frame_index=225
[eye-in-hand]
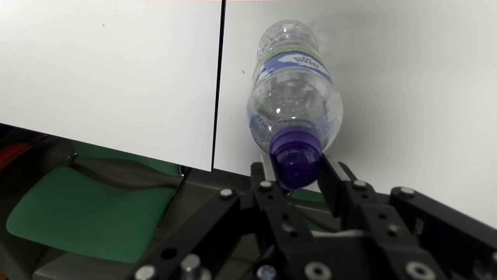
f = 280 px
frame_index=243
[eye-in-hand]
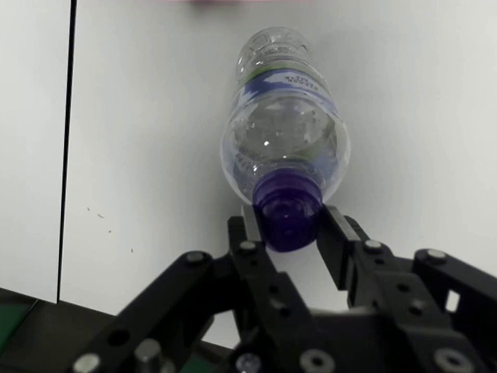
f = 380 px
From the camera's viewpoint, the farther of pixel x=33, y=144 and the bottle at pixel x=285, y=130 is pixel x=33, y=144.
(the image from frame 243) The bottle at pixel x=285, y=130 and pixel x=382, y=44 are 0.255 m apart.
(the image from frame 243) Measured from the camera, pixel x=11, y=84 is 0.430 m away.
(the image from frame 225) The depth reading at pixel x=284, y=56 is 0.212 m.
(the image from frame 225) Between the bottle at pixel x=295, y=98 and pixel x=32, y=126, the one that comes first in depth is the bottle at pixel x=295, y=98.
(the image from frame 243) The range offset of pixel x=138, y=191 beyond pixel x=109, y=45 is 0.091 m.
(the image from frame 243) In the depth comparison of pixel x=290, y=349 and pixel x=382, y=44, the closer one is pixel x=290, y=349.
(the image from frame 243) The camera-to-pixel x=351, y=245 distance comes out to 0.133 m.
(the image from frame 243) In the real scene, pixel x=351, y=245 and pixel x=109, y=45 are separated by 0.370 m, point to point.
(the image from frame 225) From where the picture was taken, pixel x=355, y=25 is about 0.357 m away.
